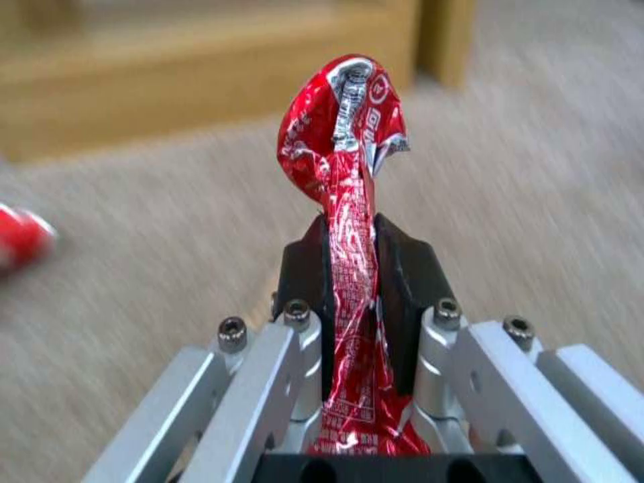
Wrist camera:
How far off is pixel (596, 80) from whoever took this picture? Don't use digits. Twenty-five inches.
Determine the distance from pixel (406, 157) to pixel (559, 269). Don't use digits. Eight inches.
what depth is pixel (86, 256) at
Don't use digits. Fourteen inches.
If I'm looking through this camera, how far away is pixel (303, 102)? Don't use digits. Five inches.
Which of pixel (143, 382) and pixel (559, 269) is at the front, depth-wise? Pixel (143, 382).
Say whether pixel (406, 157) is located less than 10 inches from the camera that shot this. No.
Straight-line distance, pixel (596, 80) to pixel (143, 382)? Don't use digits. Thirty-three inches.
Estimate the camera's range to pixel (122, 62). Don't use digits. Seventeen inches.
